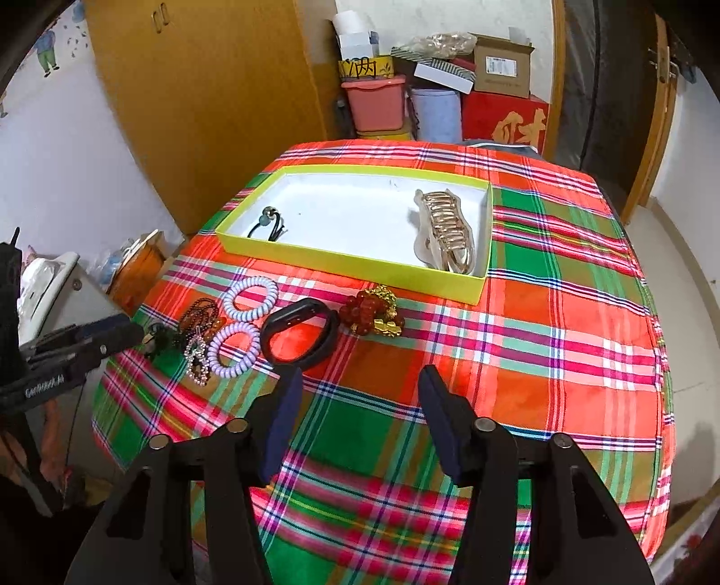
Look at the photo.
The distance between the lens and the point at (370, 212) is two hundred ninety-seven millimetres.
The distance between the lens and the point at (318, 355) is one hundred ninety-five millimetres.
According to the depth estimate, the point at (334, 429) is one hundred seventy-one millimetres from the camera.
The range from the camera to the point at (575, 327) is one hundred seventy-nine millimetres.
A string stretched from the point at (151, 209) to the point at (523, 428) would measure one thousand three hundred seventy millimetres.
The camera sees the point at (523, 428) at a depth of one hundred forty-eight millimetres.
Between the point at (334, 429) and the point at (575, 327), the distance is two hundred eight millimetres.
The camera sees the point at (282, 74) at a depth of five hundred forty-four millimetres.
